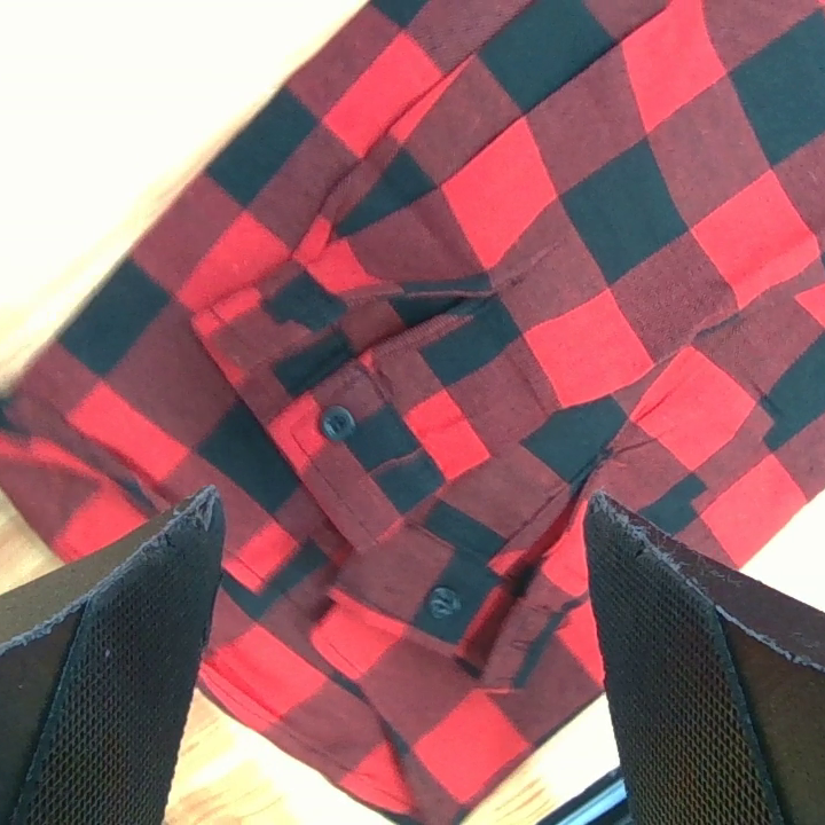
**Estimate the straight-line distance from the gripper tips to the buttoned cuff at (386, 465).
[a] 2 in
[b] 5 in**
[b] 5 in

